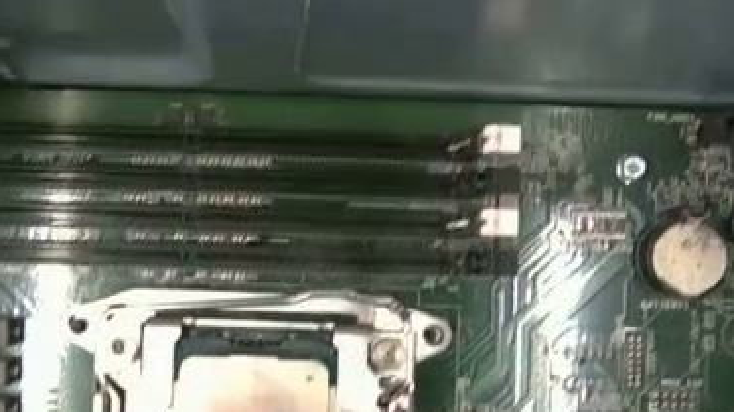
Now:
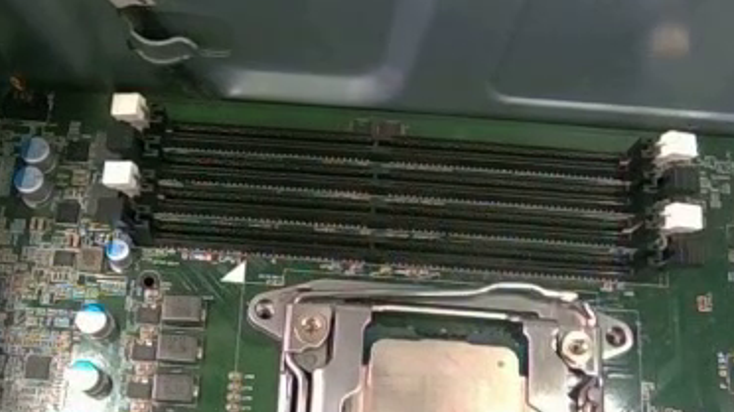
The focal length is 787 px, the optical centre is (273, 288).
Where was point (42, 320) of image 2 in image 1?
out of view
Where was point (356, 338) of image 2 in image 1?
[166, 355]
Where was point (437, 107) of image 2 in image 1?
[255, 86]
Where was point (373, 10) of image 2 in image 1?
[146, 21]
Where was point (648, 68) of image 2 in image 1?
[468, 59]
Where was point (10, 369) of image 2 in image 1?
out of view
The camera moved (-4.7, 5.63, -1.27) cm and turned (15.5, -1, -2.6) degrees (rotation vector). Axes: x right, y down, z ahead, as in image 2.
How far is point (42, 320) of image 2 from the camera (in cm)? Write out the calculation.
In image 1: out of view, so can't triangulate
Estimated depth ≈ 21.0 cm
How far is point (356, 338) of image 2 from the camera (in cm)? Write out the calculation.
In image 1: (166, 355)
Lens distortion: small
Without the rotation = (166, 355) rotated by (-15.5, 1, 2.6) degrees = (166, 575)
Parallax in y = 575 - 338 = 237 px
Pixels from centre = 575 - 288 = 287 px
Depth = (focal length * move down - pixels from centre * move ahead) / parallax = (787 * 5.63 - 287 * (-1.27)) / 237 = (4430.81 - (-364.49)) / 237 = 4795.3 / 237 = 20.2 cm
